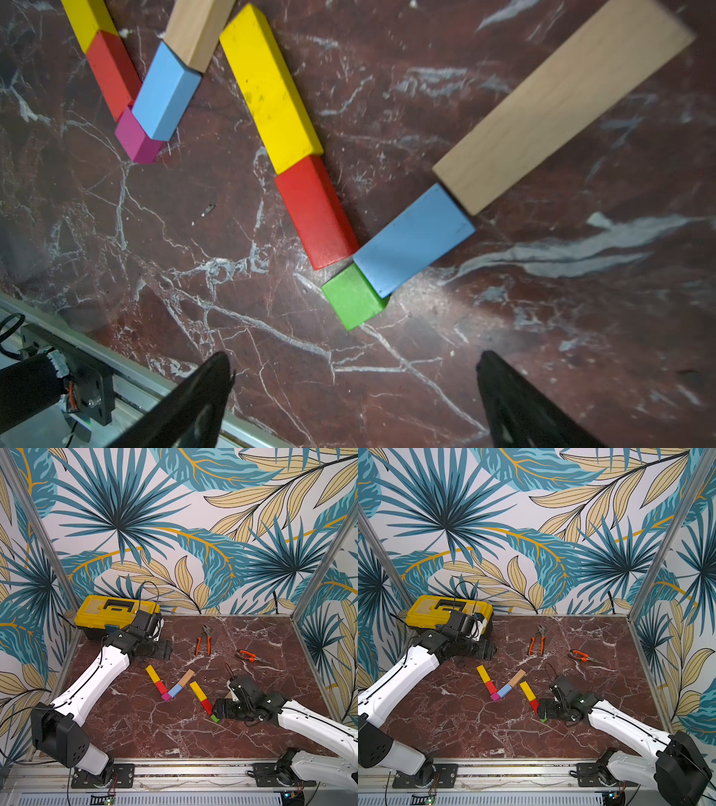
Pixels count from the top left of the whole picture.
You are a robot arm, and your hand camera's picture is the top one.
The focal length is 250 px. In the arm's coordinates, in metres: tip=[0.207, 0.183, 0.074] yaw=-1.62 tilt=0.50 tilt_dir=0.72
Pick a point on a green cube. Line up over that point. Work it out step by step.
Green cube: at (354, 294)
Spot straight below the gripper: (387, 305)
Error right in the picture ≈ -0.020 m
Error up in the picture ≈ 0.004 m
Picture right, in the arm's axes = (cos(yaw), sin(yaw)) = (cos(-1.62), sin(-1.62)) = (-0.049, -0.999)
Picture up, in the arm's axes = (-sin(yaw), cos(yaw)) = (0.999, -0.049)
Move = error right · picture right + error up · picture up = -0.020 · (-0.049, -0.999) + 0.004 · (0.999, -0.049) = (0.005, 0.020) m
New position = tip + move = (0.207, 0.183) + (0.005, 0.020) = (0.212, 0.203) m
Length of the move = √(0.005² + 0.020²) = 0.021 m
Already lined up (within 0.02 m)? 0.021 ≥ 0.02, so no
